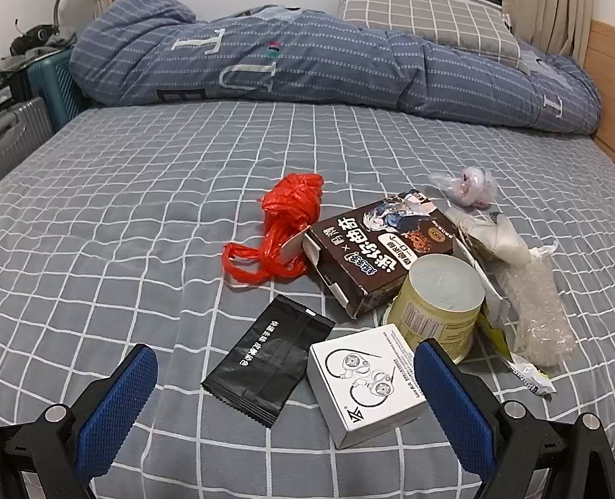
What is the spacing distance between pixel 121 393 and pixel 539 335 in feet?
1.16

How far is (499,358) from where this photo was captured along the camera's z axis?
240 mm

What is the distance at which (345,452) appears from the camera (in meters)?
0.19

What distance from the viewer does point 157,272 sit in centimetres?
30.5

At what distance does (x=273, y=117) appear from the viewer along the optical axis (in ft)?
2.28

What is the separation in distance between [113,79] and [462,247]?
1.00 m

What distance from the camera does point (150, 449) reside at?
0.18 meters

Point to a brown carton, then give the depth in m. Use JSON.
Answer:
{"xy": [381, 252], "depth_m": 0.281}

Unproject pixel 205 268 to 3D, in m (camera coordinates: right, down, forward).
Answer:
(-0.102, 0.018, 0.307)

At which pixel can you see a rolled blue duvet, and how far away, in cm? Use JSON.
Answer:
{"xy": [287, 60], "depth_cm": 69.9}

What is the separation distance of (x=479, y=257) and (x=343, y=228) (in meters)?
0.16

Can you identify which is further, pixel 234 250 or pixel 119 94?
pixel 119 94

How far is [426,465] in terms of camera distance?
180 mm

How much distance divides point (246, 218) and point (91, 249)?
0.20 metres

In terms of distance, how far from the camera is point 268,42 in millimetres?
688

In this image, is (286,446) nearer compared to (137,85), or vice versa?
(286,446)

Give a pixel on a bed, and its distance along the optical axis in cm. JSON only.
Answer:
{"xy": [80, 242], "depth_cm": 32.9}

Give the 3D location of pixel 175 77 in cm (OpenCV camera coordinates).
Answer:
(-35.7, -48.4, 73.6)

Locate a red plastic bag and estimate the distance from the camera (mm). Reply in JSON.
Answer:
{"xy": [281, 226], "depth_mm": 309}

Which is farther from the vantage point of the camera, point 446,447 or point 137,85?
point 137,85

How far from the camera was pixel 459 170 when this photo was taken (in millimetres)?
545

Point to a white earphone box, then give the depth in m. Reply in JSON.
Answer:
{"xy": [365, 383], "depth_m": 0.193}

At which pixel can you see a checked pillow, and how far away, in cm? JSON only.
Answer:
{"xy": [427, 14], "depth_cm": 78.6}
